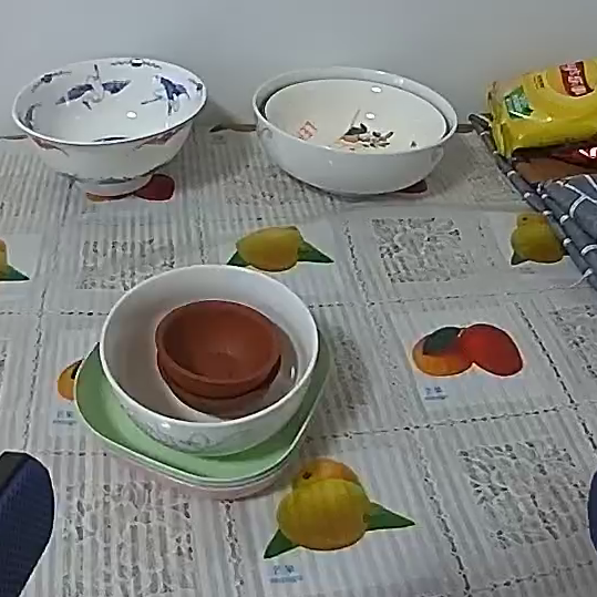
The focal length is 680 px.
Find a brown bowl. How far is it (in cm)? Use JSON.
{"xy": [212, 348], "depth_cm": 39.8}
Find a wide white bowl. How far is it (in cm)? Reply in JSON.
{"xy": [125, 342], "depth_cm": 37.7}
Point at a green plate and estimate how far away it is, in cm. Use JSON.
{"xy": [95, 402], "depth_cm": 38.3}
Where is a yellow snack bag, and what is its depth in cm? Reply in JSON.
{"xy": [575, 102], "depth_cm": 67.0}
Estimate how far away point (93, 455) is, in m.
0.39
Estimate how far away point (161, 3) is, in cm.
63.7
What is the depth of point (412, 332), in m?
0.50
